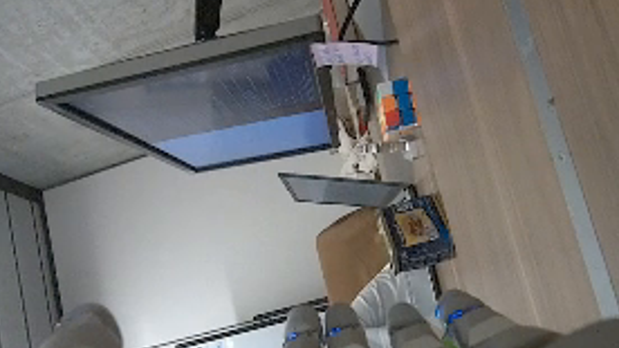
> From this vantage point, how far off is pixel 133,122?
78.0cm.
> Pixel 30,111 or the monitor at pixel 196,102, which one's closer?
The monitor at pixel 196,102.
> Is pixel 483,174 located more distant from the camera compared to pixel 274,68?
No.
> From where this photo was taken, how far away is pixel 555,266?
30.3cm.
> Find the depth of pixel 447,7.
40.6cm.
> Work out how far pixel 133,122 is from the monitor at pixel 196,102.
11.7cm.
